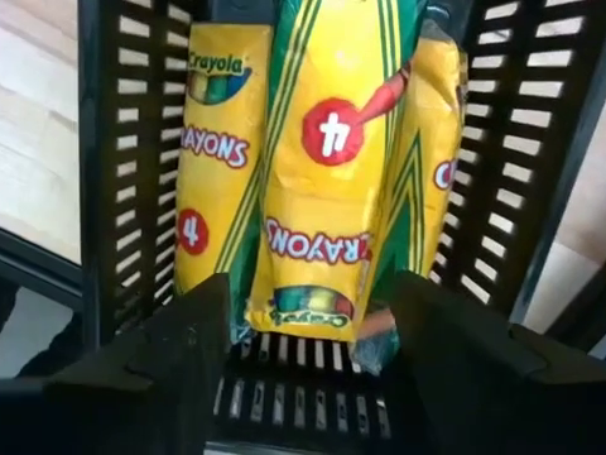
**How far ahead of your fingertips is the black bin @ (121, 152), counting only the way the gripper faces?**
About 1.8 cm, forward only.

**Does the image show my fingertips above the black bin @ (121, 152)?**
No.

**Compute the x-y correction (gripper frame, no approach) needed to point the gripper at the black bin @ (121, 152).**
The gripper should go 5.5 cm to the left and 3.5 cm up.

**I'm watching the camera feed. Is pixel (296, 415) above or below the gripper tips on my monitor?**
In the image, pixel (296, 415) is below the gripper tips.

